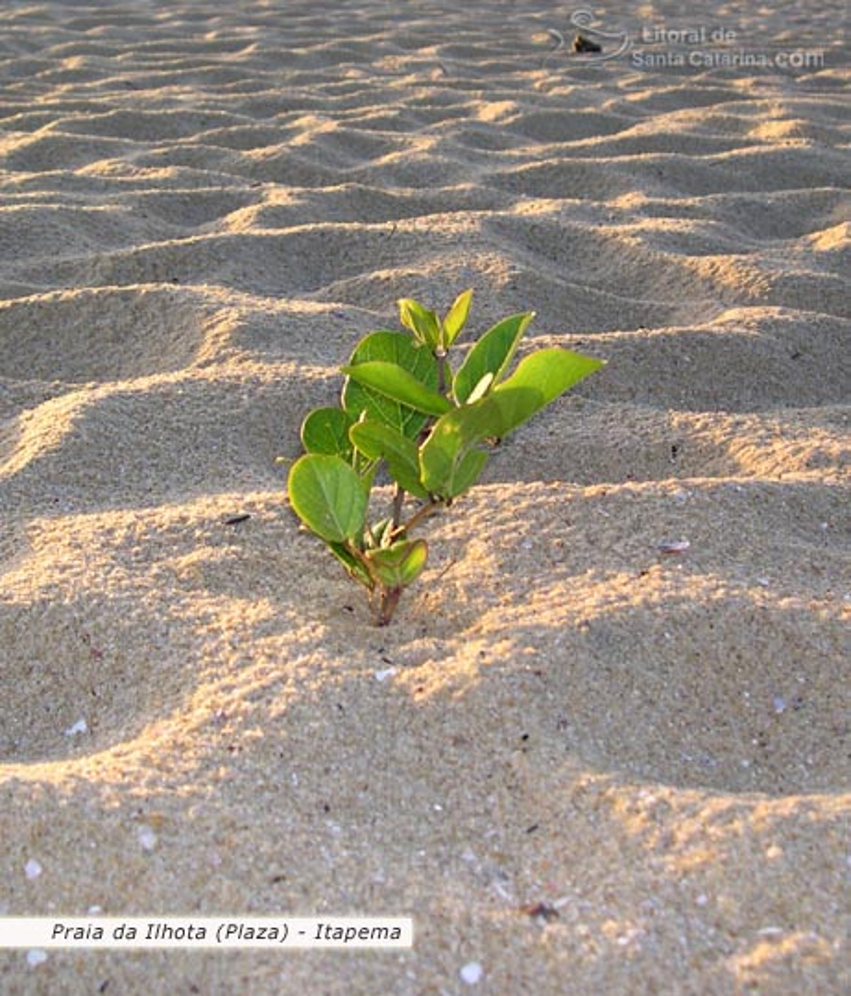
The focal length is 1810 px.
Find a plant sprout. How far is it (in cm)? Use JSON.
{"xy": [418, 434], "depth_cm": 88.0}
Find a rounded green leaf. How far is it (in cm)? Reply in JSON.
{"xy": [379, 401], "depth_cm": 87.6}
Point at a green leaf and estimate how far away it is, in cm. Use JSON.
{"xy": [495, 417], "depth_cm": 79.8}
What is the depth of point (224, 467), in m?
1.085
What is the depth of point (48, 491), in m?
1.043
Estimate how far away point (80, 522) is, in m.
1.001
